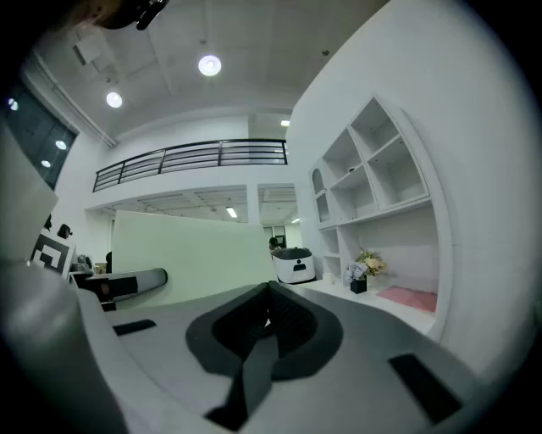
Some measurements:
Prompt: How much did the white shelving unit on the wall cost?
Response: Can't tell from the photo.

Prompt: The point at [332, 261] — depth (metres)?
Response: 1.16

Prompt: the depth at the point at [282, 108] (metres)?
Response: 3.01

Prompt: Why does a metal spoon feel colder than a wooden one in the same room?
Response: Metal conducts heat away from your hand faster than wood does.

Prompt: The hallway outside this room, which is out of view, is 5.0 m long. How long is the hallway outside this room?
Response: The hallway is 5.0 m long.

Prompt: Which object, the point at [333, 179] or the shelf at [373, 178], has more distance to the camera?
Response: point at [333, 179]

Prompt: Does the point at [307, 128] appear closer to the camera than the point at [292, 163] in this picture? Write 1 for yes and 0 for no.
Response: 1

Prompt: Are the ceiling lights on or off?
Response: The ceiling lights are on.

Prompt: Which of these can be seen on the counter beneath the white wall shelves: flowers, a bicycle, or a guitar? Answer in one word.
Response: Flowers

